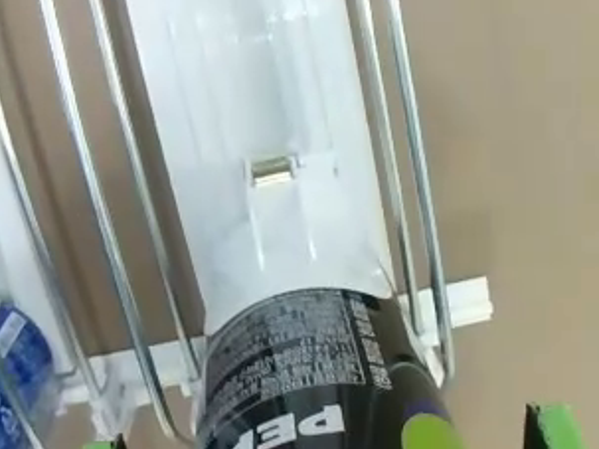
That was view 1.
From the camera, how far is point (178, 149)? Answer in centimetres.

22 centimetres

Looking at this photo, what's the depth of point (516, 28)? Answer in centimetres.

22 centimetres

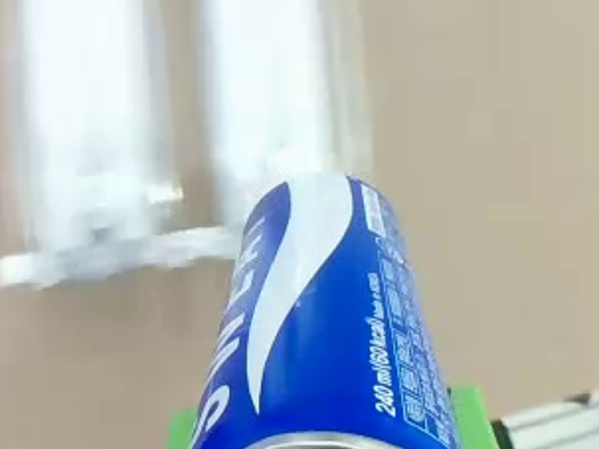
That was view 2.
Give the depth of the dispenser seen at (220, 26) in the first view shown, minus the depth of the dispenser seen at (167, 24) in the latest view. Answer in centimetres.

-23 centimetres

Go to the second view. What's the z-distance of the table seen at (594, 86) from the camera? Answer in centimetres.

50 centimetres

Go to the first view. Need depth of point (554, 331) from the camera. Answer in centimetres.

26 centimetres

